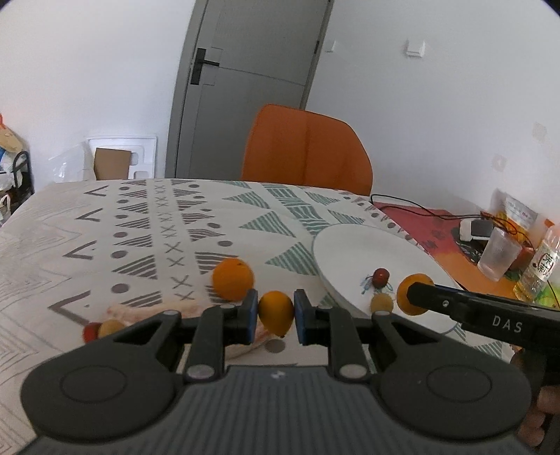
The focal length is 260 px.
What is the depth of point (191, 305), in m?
0.216
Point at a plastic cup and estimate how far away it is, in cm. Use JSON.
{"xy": [494, 263], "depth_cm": 42.4}
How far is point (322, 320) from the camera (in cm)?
10.3
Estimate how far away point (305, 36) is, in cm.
139.0
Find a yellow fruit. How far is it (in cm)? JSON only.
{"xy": [275, 305], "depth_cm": 13.1}
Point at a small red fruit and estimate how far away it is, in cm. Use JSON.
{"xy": [380, 278], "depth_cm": 30.1}
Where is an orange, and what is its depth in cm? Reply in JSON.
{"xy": [232, 275], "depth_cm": 23.9}
